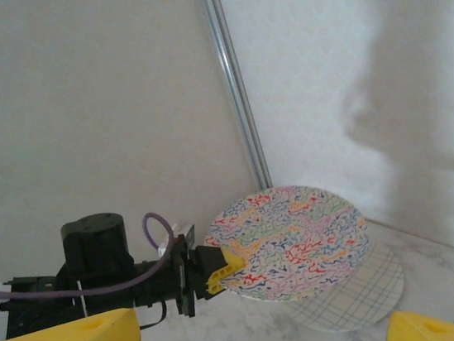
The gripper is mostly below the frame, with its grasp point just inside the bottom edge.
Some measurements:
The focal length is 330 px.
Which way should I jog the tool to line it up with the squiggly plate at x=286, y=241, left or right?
Right
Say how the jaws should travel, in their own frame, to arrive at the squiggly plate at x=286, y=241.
Right 3.5 cm, down 19.3 cm, forward 36.2 cm
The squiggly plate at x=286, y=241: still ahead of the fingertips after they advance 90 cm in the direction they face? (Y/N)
N
